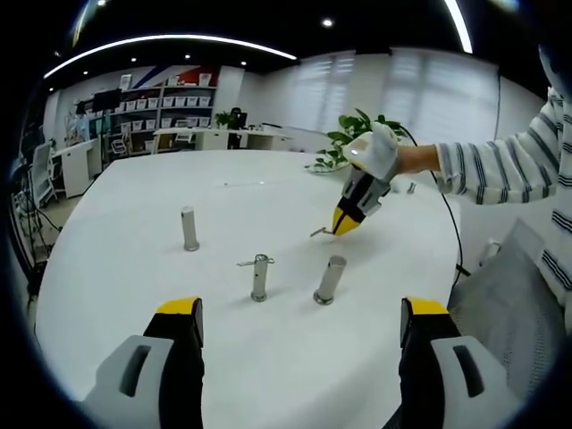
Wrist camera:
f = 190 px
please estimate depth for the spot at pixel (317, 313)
~20.6 centimetres.
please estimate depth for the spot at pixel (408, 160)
~25.6 centimetres.
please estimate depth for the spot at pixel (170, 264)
~21.4 centimetres.
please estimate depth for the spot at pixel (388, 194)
~81.3 centimetres.
